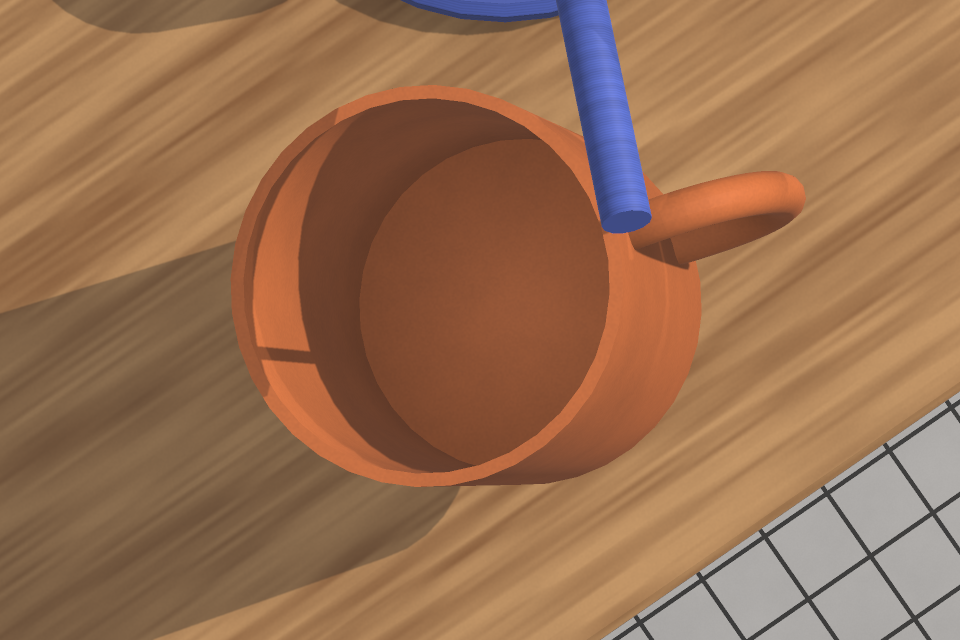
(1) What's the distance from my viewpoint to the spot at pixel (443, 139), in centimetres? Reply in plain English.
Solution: 95.4 cm or so.
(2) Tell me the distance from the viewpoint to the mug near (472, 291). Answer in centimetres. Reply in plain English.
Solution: About 98.1 cm.
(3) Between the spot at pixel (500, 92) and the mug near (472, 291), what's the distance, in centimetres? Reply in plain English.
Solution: Approximately 8.1 cm.
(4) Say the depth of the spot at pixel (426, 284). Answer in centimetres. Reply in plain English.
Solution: 98.4 cm or so.
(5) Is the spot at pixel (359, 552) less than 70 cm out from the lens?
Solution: No.
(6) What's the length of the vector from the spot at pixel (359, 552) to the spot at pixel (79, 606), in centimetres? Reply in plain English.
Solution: Roughly 7.5 cm in a straight line.
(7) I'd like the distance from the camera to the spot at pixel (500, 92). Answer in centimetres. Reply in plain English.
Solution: Depth: 104.2 cm.
